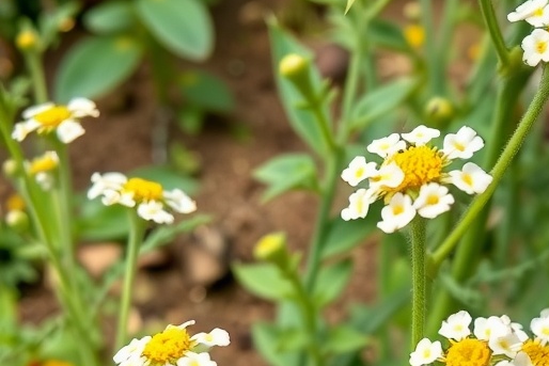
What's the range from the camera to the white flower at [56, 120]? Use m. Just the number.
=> 0.474
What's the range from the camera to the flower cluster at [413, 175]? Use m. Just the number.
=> 0.378
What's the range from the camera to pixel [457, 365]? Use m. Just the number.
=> 0.376
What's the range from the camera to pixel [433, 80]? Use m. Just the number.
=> 0.593
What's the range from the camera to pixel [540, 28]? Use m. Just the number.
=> 0.388
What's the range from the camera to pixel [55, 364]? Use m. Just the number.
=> 0.639
